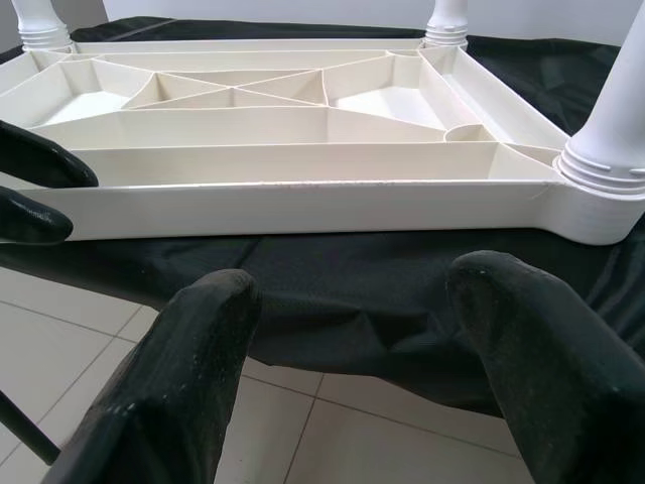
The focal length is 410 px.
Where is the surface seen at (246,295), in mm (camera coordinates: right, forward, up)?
(-17, 89, -13)

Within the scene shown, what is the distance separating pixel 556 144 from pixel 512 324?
236mm

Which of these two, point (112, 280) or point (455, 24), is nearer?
point (112, 280)

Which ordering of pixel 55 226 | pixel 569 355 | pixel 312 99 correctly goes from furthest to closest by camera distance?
pixel 312 99 → pixel 55 226 → pixel 569 355

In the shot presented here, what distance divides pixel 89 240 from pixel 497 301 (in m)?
0.235

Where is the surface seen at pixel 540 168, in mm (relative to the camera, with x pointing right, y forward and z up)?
(125, 233, 39)

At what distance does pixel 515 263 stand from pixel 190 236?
197 mm

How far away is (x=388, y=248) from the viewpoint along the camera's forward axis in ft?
0.764

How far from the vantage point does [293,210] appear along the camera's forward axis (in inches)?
9.10

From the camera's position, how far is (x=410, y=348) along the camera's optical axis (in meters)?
0.195

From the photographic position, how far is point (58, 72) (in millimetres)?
410

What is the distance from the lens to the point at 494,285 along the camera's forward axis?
8.2cm

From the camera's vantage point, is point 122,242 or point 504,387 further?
point 122,242

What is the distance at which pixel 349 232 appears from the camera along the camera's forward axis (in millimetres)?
244

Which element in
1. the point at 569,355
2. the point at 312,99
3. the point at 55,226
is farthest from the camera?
the point at 312,99

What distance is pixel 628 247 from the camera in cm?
23.3

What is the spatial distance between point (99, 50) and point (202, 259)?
14.69 inches

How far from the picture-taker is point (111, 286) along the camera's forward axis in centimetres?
23.9

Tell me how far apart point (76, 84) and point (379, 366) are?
1.387 ft

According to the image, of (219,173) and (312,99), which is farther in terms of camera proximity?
(312,99)

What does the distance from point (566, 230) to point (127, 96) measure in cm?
40.9

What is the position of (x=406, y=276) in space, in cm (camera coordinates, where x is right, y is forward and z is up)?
(4.4, 21.6, -2.1)

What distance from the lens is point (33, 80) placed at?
1.226 ft
